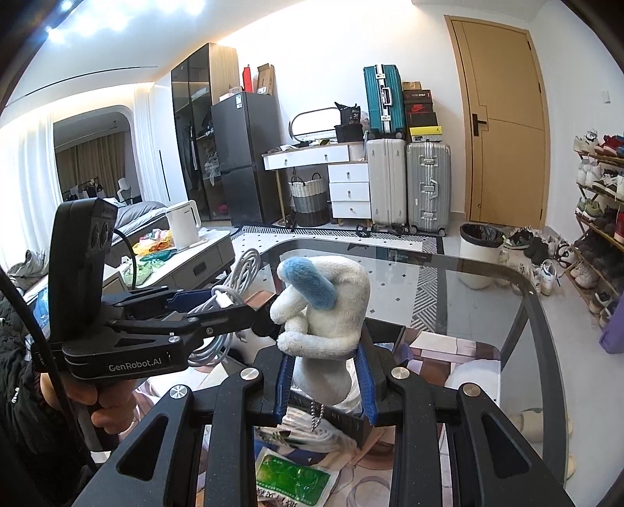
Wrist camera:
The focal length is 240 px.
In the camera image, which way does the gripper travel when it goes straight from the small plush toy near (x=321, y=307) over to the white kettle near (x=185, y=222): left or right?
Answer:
left
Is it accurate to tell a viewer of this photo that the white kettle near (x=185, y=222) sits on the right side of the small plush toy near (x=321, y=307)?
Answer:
no
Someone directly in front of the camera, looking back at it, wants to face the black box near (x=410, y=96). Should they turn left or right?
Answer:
left
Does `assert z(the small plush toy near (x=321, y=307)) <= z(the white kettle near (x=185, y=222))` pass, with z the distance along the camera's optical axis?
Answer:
yes
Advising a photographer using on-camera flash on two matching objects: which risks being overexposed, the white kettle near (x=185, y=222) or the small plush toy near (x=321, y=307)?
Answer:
the small plush toy
